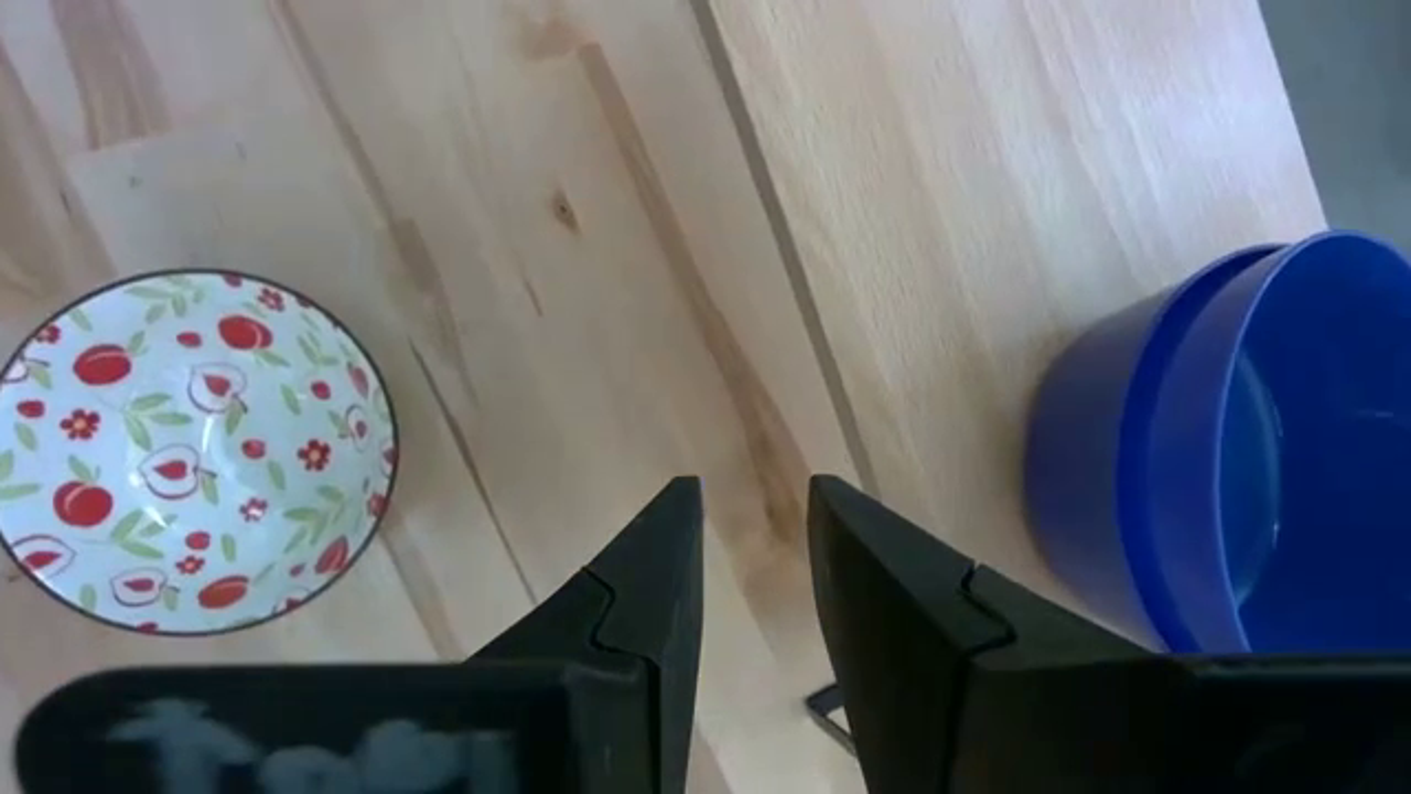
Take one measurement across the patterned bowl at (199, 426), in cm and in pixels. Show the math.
Actual size ≈ 11.9 cm
Edge pixels: (198, 272), (198, 634)
Size in the image = 634 - 272 = 362 px
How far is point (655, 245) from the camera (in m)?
0.336
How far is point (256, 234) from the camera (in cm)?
29.0
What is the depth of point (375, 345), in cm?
30.1
